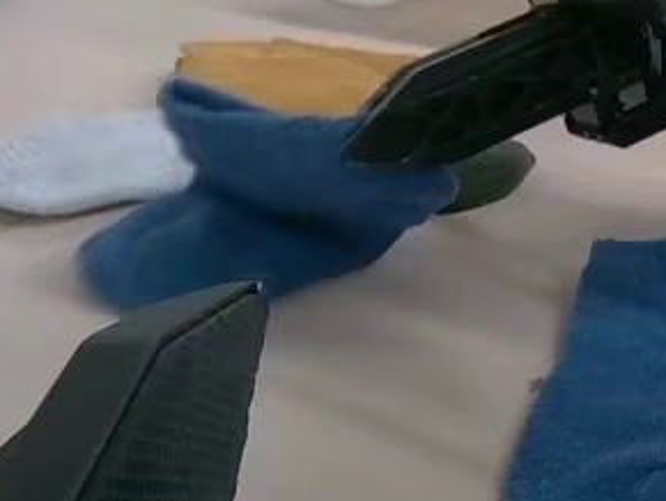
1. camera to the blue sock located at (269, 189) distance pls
Close to 31.4 cm.
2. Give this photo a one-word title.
Socks
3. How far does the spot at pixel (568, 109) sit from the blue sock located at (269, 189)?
About 10.6 cm apart.
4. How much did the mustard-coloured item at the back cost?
I can't tell its price.
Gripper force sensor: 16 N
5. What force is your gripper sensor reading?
16 N
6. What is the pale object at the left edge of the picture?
It looks like a pale, whitish-grey sock lying flat.
